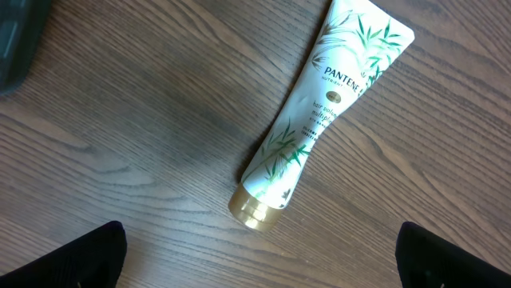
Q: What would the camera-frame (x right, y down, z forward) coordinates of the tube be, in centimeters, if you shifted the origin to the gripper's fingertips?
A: (8.5, -11.6, 10.8)
